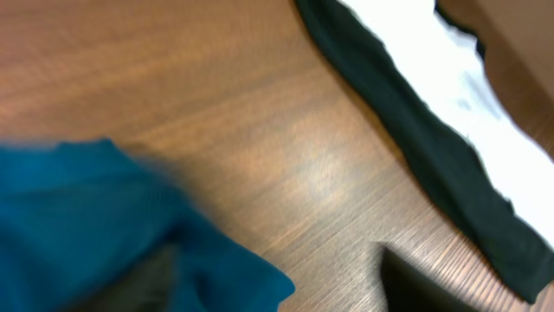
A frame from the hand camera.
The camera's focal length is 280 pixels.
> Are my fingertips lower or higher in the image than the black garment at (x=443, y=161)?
The fingertips are lower in the image.
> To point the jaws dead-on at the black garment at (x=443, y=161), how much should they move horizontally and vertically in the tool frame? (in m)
Shift 0.214 metres right and 0.091 metres down.
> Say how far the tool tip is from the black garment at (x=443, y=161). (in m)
Distance is 0.341 metres.
